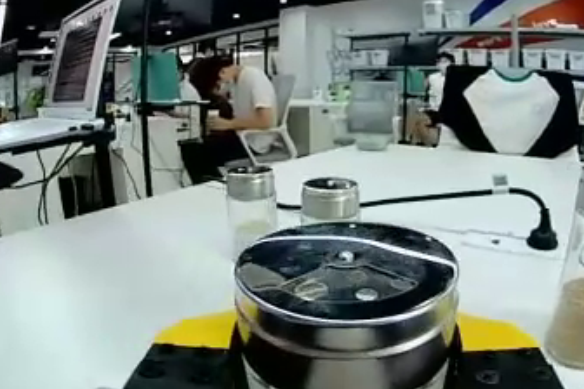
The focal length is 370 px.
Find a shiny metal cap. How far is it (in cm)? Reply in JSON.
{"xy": [251, 183], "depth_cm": 30.7}
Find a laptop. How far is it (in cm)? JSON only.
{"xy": [68, 113], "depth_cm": 54.6}
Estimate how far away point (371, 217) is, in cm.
45.3
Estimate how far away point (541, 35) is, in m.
4.145
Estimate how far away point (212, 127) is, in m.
2.030
